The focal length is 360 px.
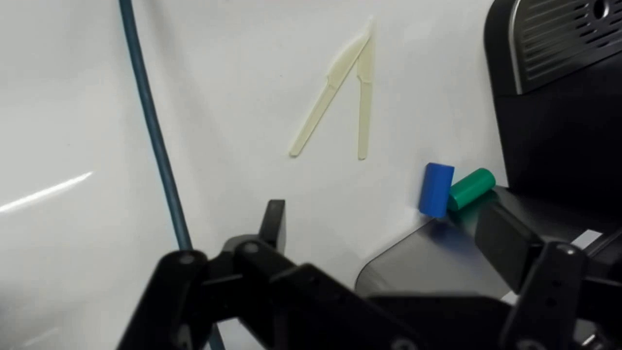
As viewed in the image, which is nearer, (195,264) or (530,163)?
(195,264)

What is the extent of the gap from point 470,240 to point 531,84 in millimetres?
195

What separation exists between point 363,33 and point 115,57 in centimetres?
23.3

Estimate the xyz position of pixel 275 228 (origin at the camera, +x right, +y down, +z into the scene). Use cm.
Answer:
(-1.4, 1.9, 12.9)

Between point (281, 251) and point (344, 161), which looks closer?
point (281, 251)

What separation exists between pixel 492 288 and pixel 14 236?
0.413 metres

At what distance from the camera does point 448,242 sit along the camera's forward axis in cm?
39.4

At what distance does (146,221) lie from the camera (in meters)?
0.332

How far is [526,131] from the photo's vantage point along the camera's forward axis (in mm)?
419

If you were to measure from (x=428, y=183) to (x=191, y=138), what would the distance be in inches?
10.37

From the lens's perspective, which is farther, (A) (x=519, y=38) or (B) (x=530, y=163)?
(B) (x=530, y=163)

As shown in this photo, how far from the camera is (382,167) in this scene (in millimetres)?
406

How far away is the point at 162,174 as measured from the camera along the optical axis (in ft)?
0.797

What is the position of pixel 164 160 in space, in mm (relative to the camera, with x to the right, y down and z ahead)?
(-103, -11, 246)

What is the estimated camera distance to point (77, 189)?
0.308 m

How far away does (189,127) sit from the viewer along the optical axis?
32.9 centimetres

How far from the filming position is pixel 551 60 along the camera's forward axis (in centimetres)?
41.4
